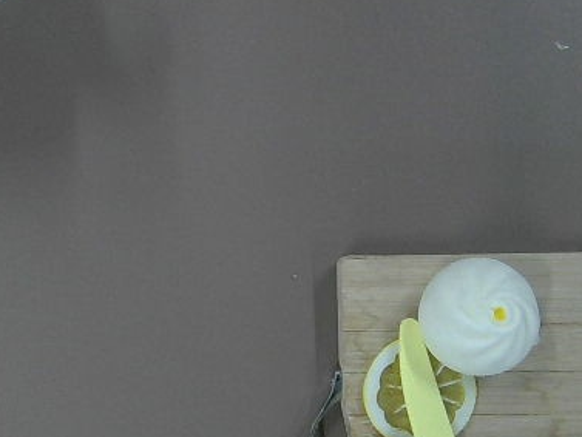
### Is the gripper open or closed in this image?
Cannot be determined; no gripper is clearly visible.

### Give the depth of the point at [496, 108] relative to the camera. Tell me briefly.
It's about 16.7 in away.

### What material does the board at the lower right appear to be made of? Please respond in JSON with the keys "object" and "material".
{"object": "board", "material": "wood"}

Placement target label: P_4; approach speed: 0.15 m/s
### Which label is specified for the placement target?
The specified placement target label is P_4.

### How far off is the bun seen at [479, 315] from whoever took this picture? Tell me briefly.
13.8 in, roughly.

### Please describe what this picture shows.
The picture shows a white, swirled, bun-like object with a yellow centre beside a lemon slice partly covered by a pale yellow strip, all resting on a light wooden board on a plain grey surface.

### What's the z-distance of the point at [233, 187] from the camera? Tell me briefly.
16.0 in.

